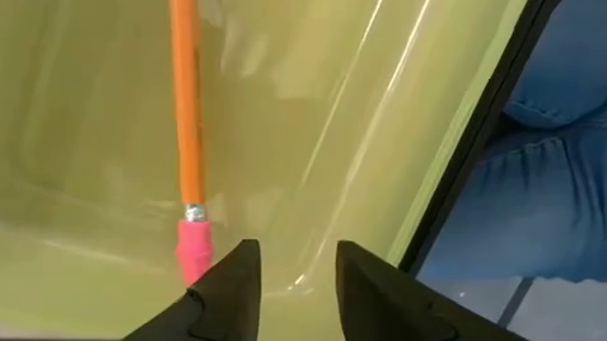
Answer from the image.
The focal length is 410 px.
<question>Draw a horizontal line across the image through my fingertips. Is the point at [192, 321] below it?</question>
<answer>Yes.</answer>
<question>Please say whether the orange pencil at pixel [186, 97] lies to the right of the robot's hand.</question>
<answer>No.</answer>
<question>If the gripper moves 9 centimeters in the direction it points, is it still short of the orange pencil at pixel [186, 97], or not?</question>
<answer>No.</answer>
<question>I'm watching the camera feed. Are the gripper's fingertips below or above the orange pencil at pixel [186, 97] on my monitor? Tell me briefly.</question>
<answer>The gripper's fingertips appear below the orange pencil at pixel [186, 97] in the frame.</answer>
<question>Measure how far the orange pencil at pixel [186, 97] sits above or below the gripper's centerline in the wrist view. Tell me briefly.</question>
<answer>Target offset 3.8 centimeters up.</answer>
